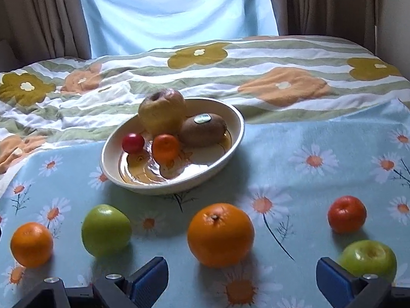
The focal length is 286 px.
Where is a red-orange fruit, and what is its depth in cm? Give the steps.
Position in the image: (346, 214)
Edges: (343, 195), (350, 233)
Apparent size = √((350 − 343)² + (233 − 195)²) = 39 px
Real size ≈ 3.7 cm
Distance from the camera = focal length × real size / apparent size = 286 × 3.7 / 39 = 27.1 cm
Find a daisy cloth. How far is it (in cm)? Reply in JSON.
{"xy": [313, 173], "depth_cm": 33.7}
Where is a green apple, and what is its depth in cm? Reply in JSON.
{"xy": [106, 230], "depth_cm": 25.5}
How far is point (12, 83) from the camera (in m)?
0.95
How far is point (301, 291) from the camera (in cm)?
23.9
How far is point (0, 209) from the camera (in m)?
0.34
